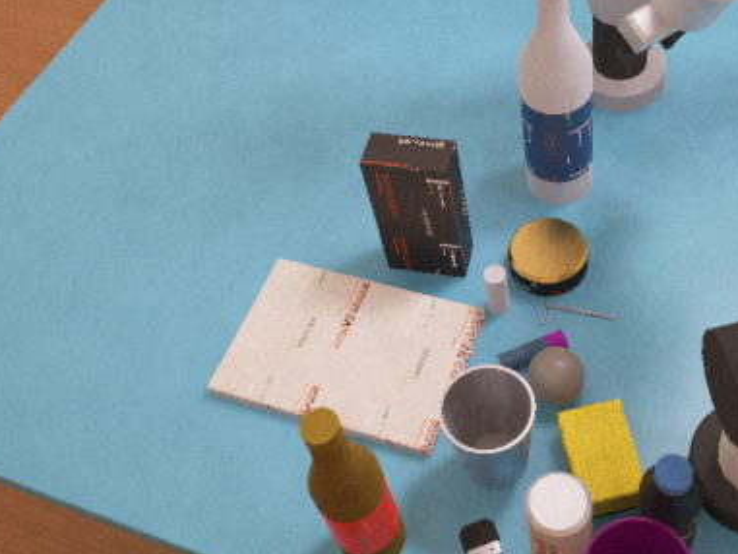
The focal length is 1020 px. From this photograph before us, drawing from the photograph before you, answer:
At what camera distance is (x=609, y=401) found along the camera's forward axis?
0.94 meters

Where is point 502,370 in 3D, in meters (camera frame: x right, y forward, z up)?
(0.119, 0.905, -0.084)

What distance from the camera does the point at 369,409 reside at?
101.4cm

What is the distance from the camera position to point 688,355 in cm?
99.6

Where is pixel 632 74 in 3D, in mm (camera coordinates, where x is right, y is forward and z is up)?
(311, 1167, 240)

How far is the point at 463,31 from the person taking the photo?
1.31 metres

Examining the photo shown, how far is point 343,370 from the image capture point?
1044 millimetres

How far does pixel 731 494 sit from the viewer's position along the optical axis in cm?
87.6

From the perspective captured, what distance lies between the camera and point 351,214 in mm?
1175

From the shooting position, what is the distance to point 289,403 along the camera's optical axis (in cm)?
103.5

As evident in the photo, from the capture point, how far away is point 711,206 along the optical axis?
1.09 m
